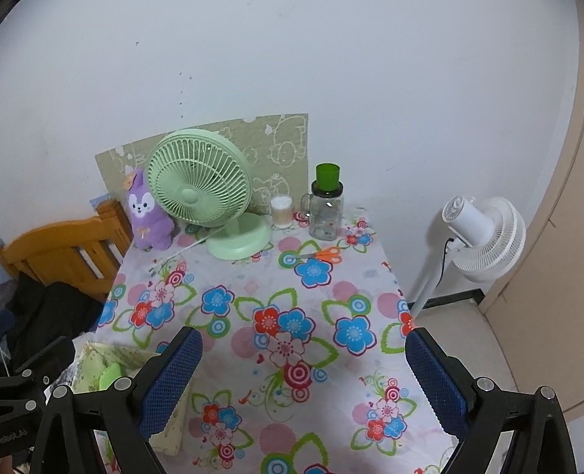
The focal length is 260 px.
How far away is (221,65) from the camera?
0.47 m

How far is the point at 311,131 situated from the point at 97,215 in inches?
28.10

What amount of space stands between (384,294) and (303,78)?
0.52 m

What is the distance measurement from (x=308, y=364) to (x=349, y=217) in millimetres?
430

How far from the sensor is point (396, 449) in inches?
10.50

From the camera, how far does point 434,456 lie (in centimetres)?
24.0

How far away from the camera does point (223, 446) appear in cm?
29.1

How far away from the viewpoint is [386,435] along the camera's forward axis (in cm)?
28.9

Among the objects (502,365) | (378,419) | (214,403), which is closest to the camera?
(378,419)

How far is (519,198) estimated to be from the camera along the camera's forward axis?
0.77m

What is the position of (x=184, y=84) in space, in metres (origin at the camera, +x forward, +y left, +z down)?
(0.482, 0.253, -0.361)

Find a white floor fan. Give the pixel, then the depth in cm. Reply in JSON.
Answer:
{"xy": [483, 240], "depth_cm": 60.5}

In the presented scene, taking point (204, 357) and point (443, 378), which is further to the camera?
point (204, 357)

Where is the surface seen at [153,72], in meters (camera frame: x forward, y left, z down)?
(0.444, 0.329, -0.395)

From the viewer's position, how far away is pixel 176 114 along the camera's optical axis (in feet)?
1.73

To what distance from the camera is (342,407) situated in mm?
337

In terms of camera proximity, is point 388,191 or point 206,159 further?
point 388,191

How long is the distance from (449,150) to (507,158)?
29.8 centimetres
